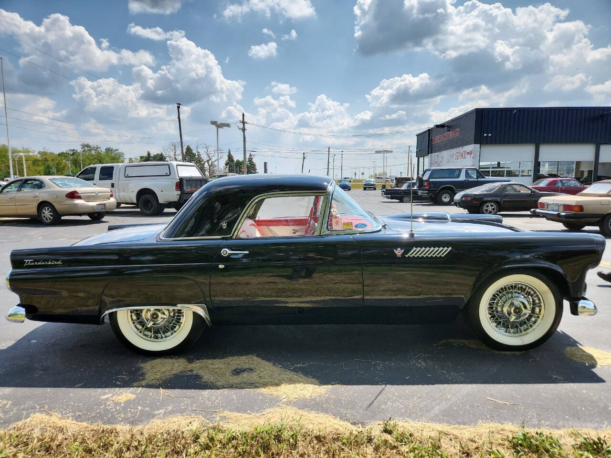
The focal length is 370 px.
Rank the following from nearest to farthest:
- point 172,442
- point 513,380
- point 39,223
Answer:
point 172,442 → point 513,380 → point 39,223

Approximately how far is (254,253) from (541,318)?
2405 millimetres

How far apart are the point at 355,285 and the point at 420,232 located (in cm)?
75

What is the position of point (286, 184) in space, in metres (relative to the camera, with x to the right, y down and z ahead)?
(-0.16, -0.37, 3.08)

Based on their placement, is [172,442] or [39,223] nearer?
[172,442]

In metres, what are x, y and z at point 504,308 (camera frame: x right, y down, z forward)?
(1.62, 0.65, 3.02)

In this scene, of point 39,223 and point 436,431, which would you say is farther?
point 39,223

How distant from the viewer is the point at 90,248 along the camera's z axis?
293 cm

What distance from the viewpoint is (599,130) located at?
1152 inches

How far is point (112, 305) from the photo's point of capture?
9.57 feet

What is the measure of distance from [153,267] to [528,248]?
9.70 feet

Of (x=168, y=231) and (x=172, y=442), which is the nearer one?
(x=172, y=442)

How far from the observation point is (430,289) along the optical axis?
292 centimetres

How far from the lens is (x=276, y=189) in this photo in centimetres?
305

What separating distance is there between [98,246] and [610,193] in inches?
437

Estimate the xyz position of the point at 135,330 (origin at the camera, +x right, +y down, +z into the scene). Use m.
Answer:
(-1.41, 0.84, 3.07)

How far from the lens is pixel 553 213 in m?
9.33

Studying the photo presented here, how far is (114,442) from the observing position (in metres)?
2.08

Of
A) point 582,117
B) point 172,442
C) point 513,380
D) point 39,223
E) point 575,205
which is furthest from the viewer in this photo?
point 582,117

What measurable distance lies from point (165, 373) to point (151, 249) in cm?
97

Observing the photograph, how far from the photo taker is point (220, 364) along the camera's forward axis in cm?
297

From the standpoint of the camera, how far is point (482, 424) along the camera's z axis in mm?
2232

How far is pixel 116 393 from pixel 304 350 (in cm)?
145
